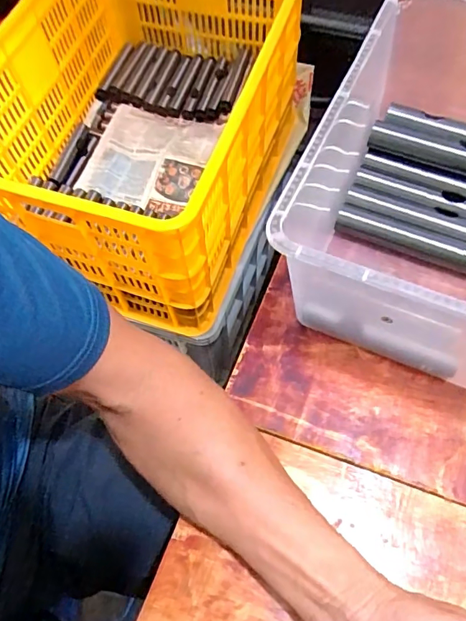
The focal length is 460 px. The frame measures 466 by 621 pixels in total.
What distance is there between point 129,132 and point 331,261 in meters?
0.77

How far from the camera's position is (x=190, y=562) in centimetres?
34.6

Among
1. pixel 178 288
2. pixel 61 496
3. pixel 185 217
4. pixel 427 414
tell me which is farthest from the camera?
pixel 178 288

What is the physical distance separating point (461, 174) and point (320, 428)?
292 millimetres

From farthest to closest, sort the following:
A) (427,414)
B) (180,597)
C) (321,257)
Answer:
(427,414) > (180,597) > (321,257)

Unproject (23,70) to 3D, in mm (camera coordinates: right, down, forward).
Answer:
(-340, -386, 794)

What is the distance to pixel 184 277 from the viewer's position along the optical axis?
0.67 metres

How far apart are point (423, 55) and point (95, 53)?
707mm

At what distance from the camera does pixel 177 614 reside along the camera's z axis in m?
0.33

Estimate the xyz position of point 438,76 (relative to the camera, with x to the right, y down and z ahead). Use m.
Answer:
(0.227, -0.256, 0.537)

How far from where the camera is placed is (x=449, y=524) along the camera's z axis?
352 mm

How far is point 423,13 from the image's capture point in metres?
0.43

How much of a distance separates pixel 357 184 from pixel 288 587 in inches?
14.96

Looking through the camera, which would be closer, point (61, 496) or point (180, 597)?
point (180, 597)

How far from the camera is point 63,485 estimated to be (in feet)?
1.45

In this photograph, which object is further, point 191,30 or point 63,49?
point 191,30

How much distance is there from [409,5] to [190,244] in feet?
1.10

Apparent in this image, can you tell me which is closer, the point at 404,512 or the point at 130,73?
the point at 404,512

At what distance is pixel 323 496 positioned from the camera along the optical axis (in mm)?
366

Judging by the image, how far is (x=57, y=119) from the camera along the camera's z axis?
0.89 m

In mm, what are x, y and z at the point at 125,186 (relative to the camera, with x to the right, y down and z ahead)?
(-196, -224, 877)

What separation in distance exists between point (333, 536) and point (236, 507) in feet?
0.23

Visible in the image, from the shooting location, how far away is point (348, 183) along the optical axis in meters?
0.49
